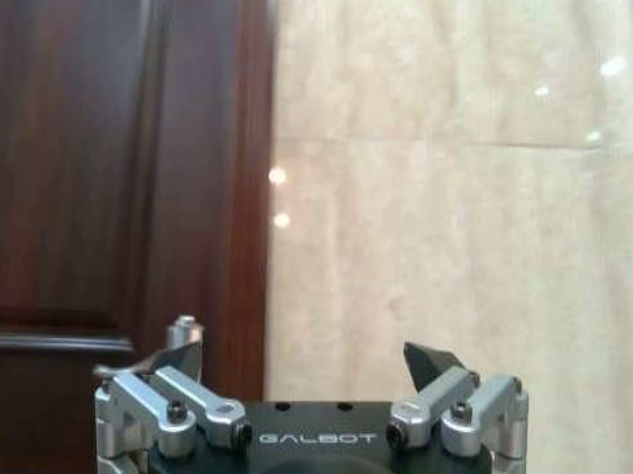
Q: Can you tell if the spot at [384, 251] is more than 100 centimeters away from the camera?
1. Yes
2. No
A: 2
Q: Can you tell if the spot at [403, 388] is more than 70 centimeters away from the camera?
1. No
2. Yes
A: 1
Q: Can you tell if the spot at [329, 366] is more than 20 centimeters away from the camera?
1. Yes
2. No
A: 1
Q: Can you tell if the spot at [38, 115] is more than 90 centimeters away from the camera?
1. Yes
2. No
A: 2
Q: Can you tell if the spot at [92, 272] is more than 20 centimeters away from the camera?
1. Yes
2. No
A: 1
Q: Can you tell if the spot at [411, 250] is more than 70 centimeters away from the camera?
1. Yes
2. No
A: 2
